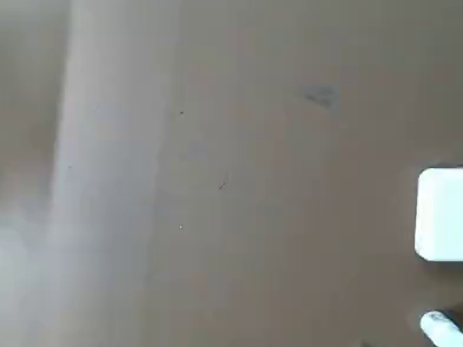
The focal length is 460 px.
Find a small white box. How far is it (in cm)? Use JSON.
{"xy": [455, 197], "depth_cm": 51.5}
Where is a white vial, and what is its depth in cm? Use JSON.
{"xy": [436, 326], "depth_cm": 54.5}
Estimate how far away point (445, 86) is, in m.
0.524
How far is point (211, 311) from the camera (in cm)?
59.1
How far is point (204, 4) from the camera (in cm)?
52.4
